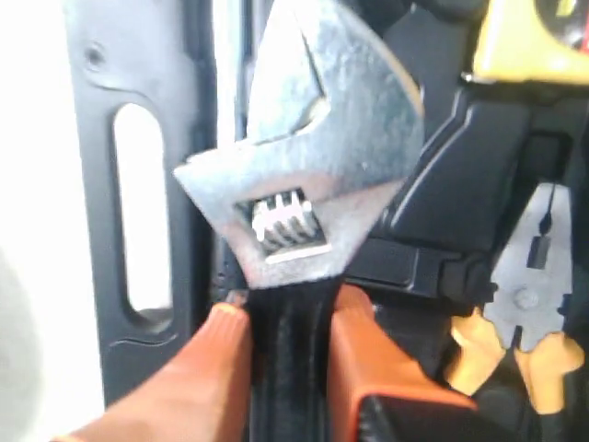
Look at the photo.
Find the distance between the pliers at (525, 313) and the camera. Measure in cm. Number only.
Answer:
15.6
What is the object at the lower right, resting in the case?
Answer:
A pair of pliers
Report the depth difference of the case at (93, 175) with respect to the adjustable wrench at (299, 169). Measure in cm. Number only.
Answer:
8.5
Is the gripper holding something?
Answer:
Yes, it is.
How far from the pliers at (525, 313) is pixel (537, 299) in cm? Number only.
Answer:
0.7
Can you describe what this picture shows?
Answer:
A gripper with orange fingers holds a metal hand tool above an open black case with other tools in it.
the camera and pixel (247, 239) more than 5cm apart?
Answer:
Yes.
